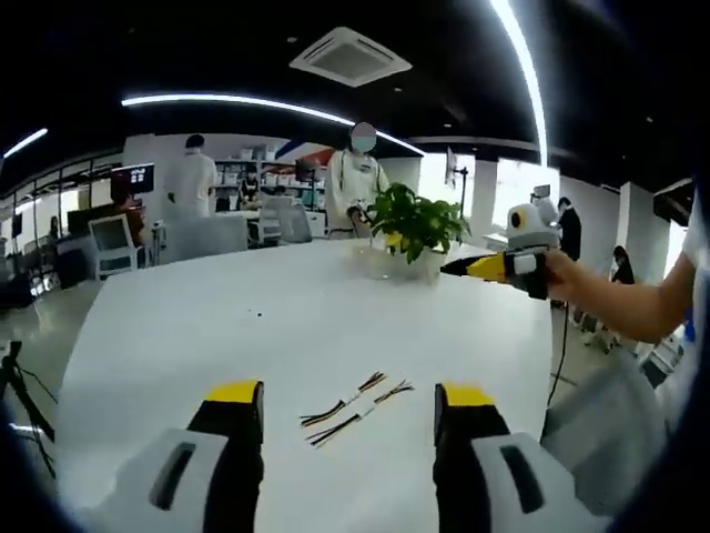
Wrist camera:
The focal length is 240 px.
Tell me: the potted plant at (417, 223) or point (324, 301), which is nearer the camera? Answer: Point (324, 301)
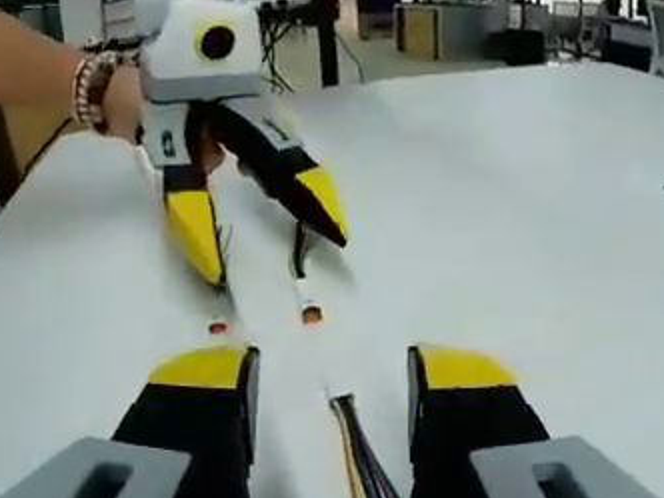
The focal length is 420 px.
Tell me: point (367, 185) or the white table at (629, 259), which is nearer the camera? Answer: The white table at (629, 259)
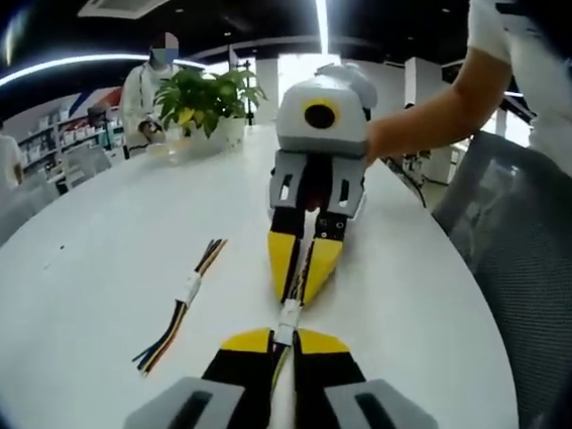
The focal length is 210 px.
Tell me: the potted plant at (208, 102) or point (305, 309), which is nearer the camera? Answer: Point (305, 309)
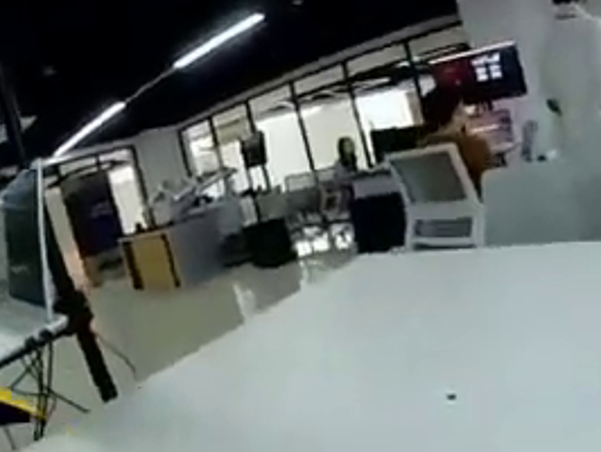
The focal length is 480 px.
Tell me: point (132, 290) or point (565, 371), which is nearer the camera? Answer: Point (565, 371)
